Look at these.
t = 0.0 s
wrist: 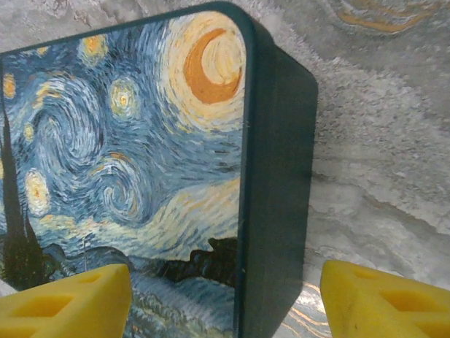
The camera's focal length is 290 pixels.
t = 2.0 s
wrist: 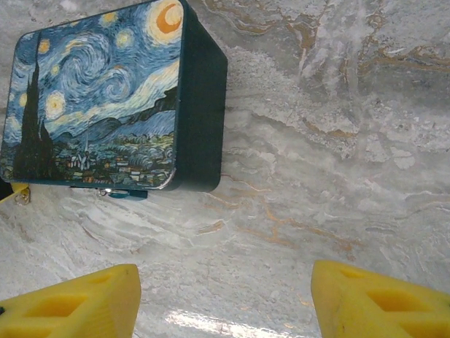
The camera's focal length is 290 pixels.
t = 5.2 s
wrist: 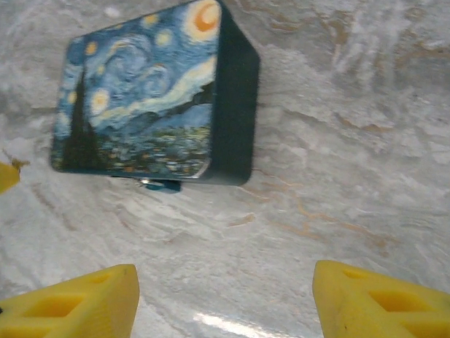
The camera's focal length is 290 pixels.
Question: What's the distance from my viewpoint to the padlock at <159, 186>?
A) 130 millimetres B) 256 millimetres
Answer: B

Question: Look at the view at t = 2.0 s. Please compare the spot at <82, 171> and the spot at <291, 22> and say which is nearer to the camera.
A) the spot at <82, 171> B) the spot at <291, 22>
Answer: A

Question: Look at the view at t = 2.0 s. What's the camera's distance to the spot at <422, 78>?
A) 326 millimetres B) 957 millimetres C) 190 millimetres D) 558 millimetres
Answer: C

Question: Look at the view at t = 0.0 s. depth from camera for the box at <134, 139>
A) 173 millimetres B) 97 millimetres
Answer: B

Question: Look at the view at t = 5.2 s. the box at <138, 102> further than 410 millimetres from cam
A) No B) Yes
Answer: A

